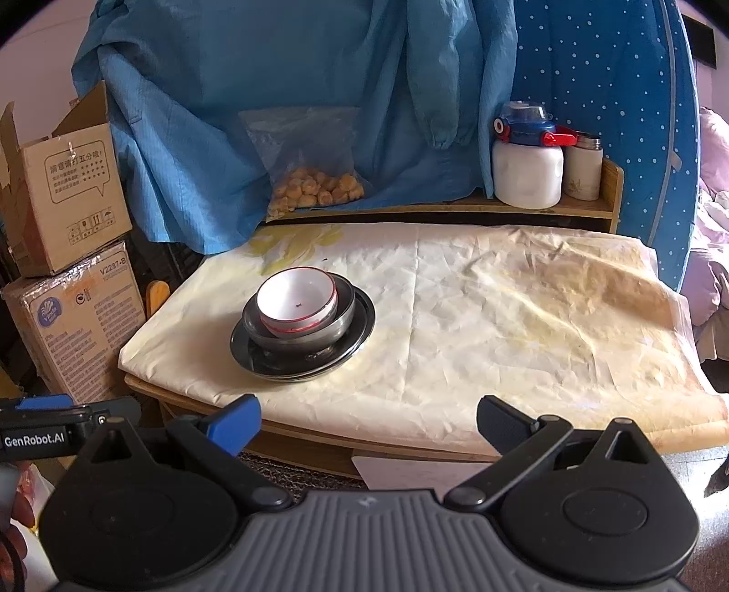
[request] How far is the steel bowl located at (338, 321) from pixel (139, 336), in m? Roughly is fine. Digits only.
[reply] 0.33
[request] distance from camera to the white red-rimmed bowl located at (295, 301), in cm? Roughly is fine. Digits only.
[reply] 35
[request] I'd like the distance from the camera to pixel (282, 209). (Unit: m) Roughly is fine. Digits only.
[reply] 0.57
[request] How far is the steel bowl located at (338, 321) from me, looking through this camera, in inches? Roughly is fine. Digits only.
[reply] 13
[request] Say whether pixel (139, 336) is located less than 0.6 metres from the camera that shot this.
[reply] yep
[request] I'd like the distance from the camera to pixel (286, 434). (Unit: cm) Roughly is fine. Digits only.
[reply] 31
